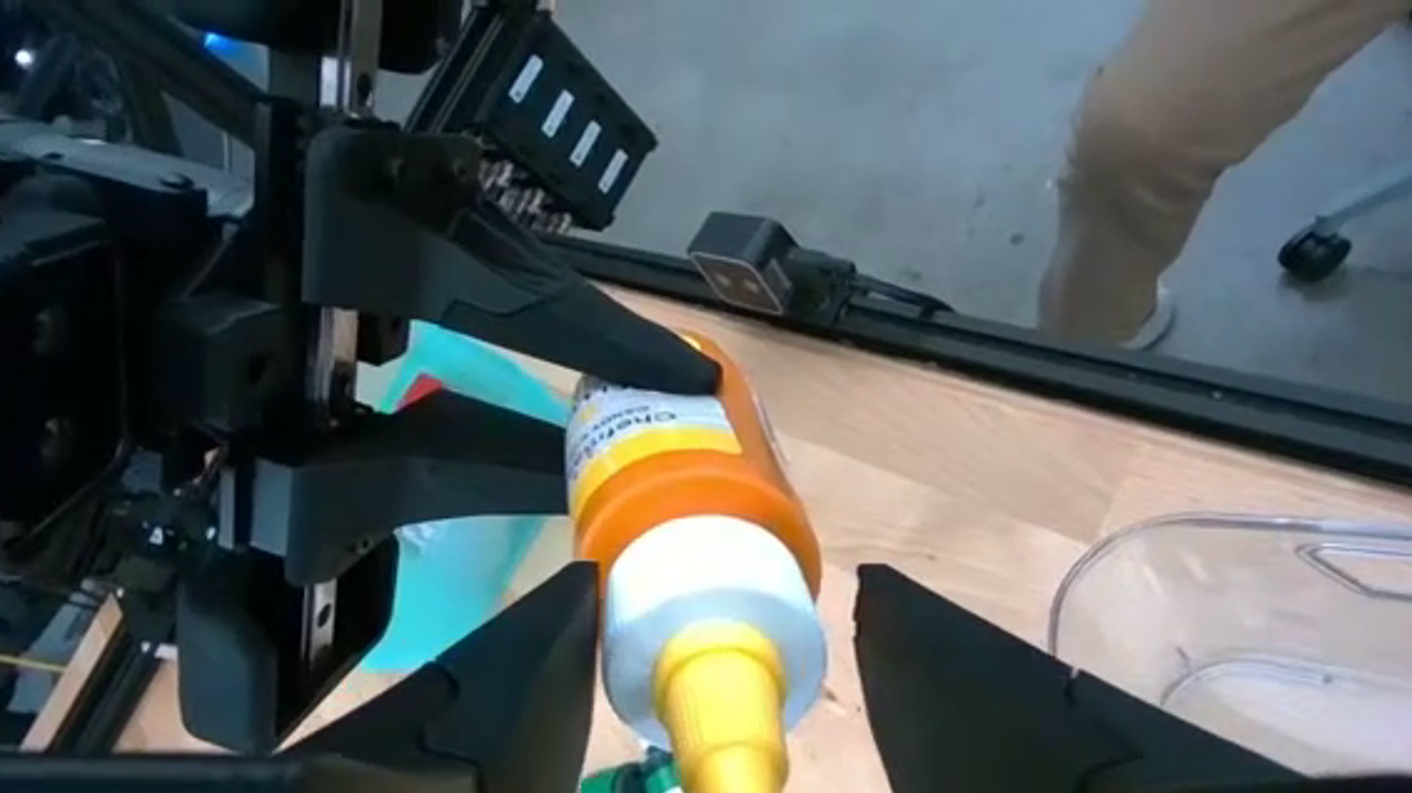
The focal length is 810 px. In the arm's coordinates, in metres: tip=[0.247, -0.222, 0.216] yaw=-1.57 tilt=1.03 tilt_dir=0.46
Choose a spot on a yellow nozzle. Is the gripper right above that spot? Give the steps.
Yellow nozzle: at (722, 734)
Spot straight below the gripper: (723, 597)
Offset right in the picture ≈ 0.007 m
Offset up in the picture ≈ -0.021 m
Picture right, in the arm's axes = (cos(yaw), sin(yaw)) = (cos(-1.57), sin(-1.57)) = (0.001, -1.000)
Picture up, in the arm's axes = (-sin(yaw), cos(yaw)) = (1.000, 0.001)
Move = offset right · picture right + offset up · picture up = 0.007 · (0.001, -1.000) + (-0.021) · (1.000, 0.001) = (-0.021, -0.007) m
Target = tip + move = (0.247, -0.222) + (-0.021, -0.007) = (0.226, -0.229) m
Length of the move = √((-0.021)² + (-0.007)²) = 0.022 m
Lined up (within 0.02 m)? 0.022 ≥ 0.02, so no
